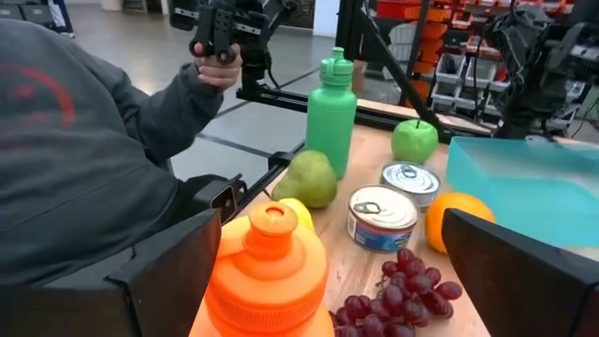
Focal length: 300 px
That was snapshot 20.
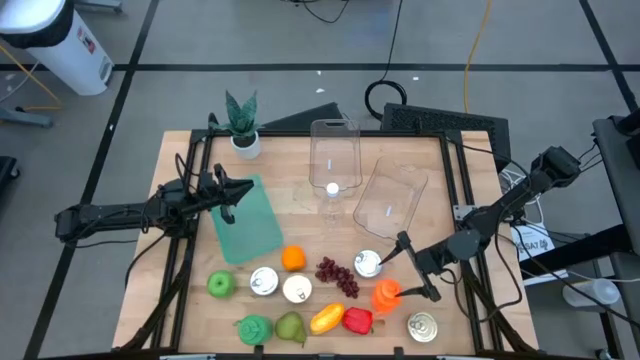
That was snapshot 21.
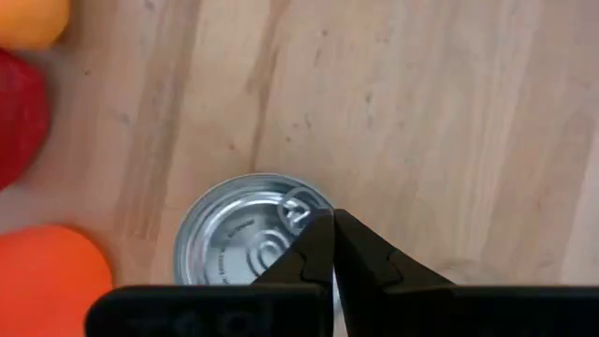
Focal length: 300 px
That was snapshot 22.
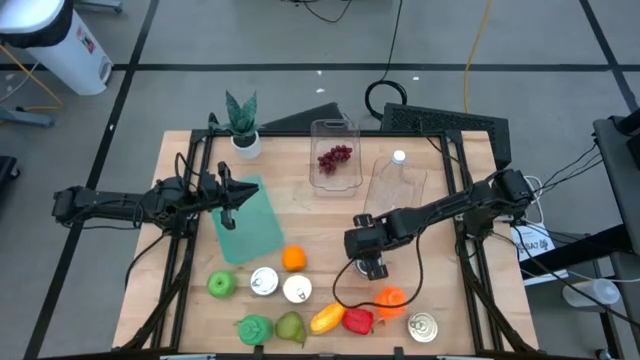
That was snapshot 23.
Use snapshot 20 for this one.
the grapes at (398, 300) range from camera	25.6 cm
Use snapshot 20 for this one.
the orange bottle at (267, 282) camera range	11.2 cm
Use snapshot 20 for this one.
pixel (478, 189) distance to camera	41.9 cm
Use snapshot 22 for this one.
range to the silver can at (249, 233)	15.8 cm
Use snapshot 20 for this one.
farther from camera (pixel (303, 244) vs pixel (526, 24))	pixel (526, 24)
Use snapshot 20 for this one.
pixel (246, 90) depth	79.7 cm
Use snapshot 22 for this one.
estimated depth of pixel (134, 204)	16.9 cm
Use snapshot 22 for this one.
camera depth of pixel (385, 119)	16.9 cm
